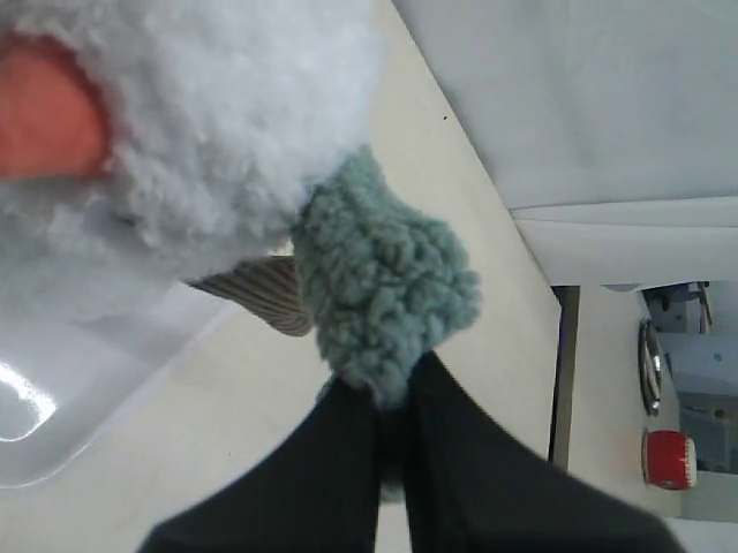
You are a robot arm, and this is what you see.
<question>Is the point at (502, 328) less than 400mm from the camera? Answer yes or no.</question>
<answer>No.</answer>
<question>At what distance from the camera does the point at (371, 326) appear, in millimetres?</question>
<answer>99mm.</answer>
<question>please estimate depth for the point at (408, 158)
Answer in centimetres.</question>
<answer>53.5cm.</answer>
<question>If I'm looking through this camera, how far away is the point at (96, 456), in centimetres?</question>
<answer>26.1cm.</answer>
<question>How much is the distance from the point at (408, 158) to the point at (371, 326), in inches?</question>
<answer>17.7in.</answer>
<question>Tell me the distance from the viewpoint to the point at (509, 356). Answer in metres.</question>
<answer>0.697m.</answer>
